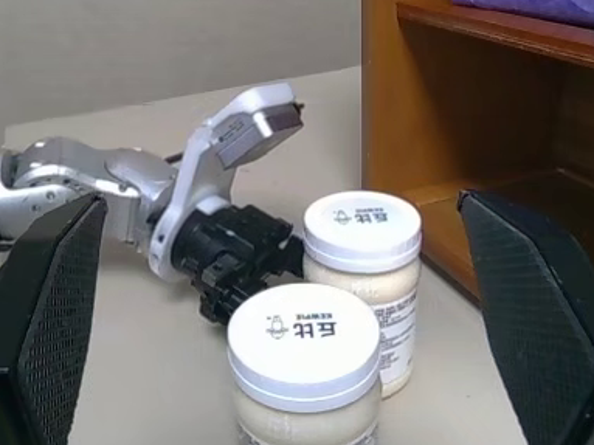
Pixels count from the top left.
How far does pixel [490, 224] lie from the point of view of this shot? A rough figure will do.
Close to 0.10 metres.
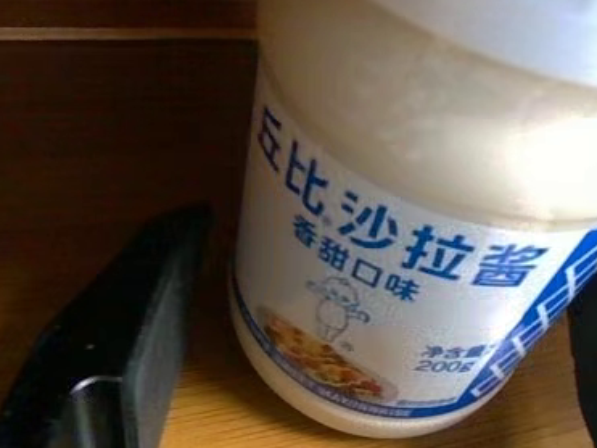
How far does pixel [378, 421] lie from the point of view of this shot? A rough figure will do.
Close to 0.11 metres.
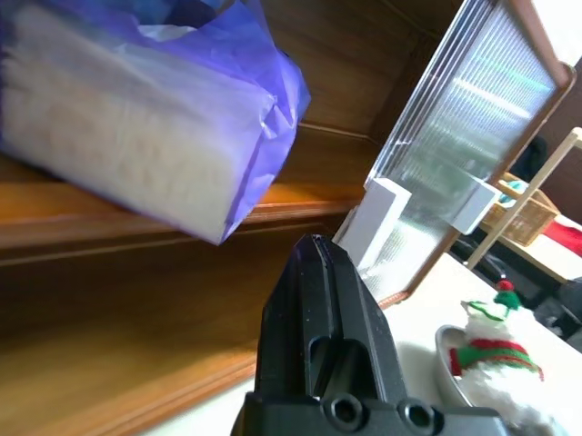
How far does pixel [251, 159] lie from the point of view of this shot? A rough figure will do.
Close to 0.15 metres.
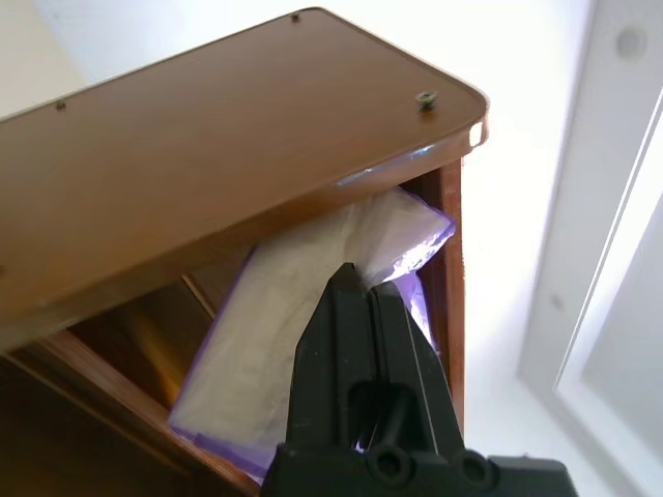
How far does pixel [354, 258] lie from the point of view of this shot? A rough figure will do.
Close to 0.11 metres.
